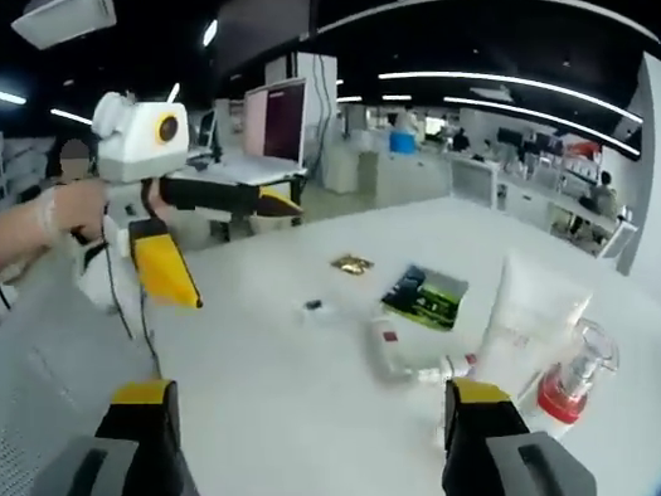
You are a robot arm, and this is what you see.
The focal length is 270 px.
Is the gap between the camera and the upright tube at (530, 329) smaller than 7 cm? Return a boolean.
false
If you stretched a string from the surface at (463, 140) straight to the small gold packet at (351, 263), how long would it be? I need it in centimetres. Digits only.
515.4
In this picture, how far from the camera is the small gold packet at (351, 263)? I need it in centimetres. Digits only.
49.6
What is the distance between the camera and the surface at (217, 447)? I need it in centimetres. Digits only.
17.4
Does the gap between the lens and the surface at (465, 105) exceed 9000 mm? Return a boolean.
false
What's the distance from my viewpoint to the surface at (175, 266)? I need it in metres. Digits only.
0.115
